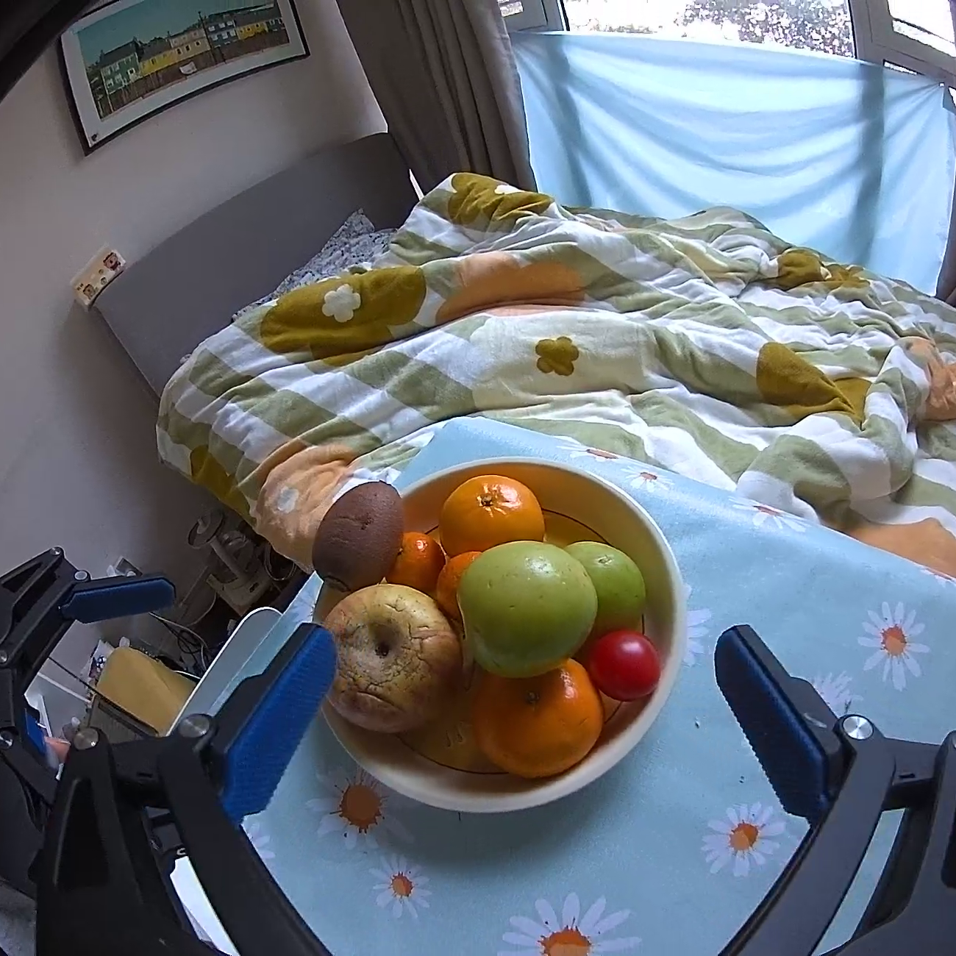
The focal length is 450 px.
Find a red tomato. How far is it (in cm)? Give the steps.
Location: (624, 664)
Edges: (593, 683), (657, 649)
Apparent size = sqrt((657 - 593)^2 + (683 - 649)^2) = 72 px
True size ≈ 3.1 cm
Depth = focal length * true size / apparent size = 450 * 3.1 / 72 = 19.4 cm
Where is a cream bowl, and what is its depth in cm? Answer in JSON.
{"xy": [657, 545], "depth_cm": 22.1}
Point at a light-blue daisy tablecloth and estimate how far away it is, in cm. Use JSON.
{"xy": [852, 589], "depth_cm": 21.3}
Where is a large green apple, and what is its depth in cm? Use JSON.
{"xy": [529, 609], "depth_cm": 15.9}
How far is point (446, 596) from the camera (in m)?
0.21
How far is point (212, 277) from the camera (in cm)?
83.7
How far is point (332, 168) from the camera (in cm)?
99.0
